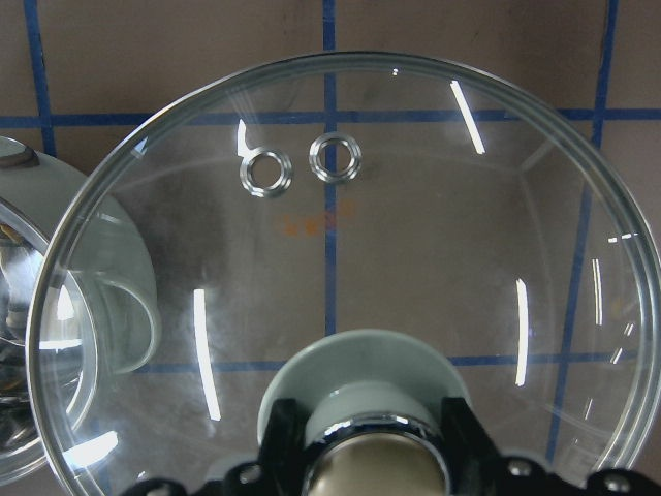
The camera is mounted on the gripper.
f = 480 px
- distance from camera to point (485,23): 40 centimetres
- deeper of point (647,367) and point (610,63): point (610,63)
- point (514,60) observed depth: 40 centimetres
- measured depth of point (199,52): 39 centimetres
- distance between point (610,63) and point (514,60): 8 centimetres
